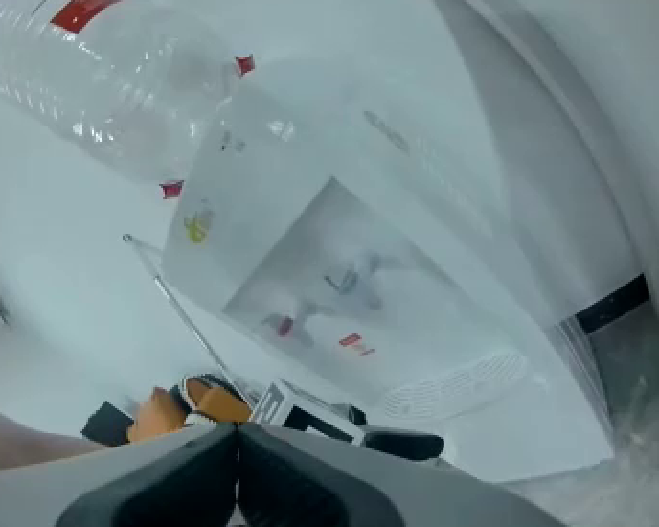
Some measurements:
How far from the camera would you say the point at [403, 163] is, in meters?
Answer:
~0.255 m
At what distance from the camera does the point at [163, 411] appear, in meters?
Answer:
~0.996 m
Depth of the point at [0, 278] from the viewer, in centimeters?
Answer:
~126.7 cm
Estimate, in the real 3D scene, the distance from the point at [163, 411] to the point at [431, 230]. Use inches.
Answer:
~49.5 in
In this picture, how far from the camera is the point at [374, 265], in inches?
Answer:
~11.7 in
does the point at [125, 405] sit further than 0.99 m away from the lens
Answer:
Yes
